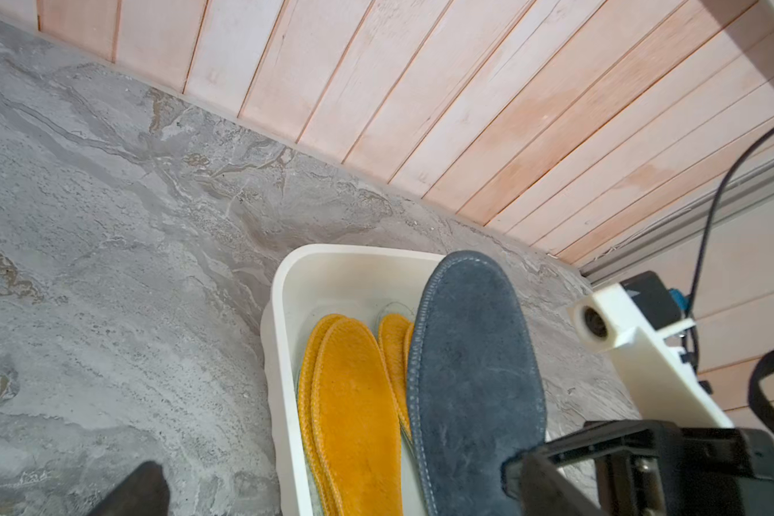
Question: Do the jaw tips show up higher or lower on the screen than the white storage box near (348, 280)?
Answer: In the image, the jaw tips appear lower than the white storage box near (348, 280).

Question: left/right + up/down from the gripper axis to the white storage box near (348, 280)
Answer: Go 4mm right and 91mm down.

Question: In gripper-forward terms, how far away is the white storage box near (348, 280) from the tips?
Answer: Roughly 245mm ahead of the tips.

